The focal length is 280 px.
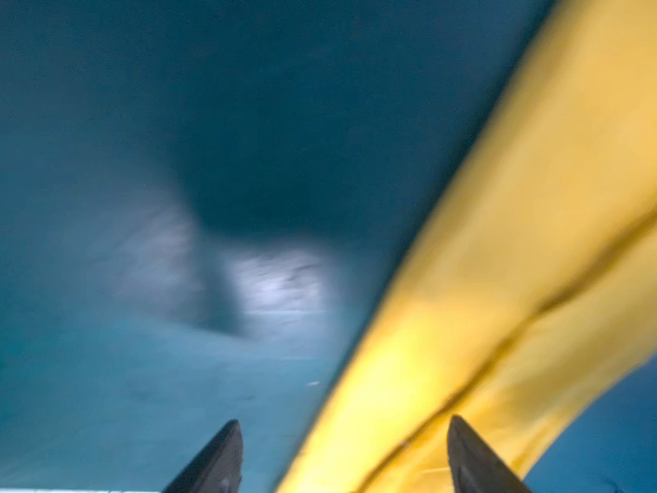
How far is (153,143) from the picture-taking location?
8.2 centimetres

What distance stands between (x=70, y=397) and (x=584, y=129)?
0.226 metres

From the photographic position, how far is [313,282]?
0.373 ft

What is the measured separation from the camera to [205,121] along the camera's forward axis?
3.22 inches

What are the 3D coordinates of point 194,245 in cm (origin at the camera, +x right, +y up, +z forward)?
(-4.6, 0.0, 9.8)

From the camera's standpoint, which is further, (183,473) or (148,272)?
(148,272)

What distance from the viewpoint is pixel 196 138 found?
0.083 metres

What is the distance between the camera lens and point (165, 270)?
100mm

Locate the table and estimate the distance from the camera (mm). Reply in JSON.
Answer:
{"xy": [62, 362], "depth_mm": 109}

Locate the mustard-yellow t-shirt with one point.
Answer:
(553, 256)

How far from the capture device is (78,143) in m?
0.079

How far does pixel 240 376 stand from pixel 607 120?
0.182 meters

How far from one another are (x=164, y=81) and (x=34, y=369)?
11.1cm

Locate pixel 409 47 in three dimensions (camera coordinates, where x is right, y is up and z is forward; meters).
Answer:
(0.024, 0.055, 0.082)

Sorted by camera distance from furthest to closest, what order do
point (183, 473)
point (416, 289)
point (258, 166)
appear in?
point (416, 289), point (258, 166), point (183, 473)

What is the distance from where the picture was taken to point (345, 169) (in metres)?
0.095

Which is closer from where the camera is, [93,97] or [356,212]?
[93,97]

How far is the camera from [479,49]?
0.281 ft

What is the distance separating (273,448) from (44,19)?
187mm
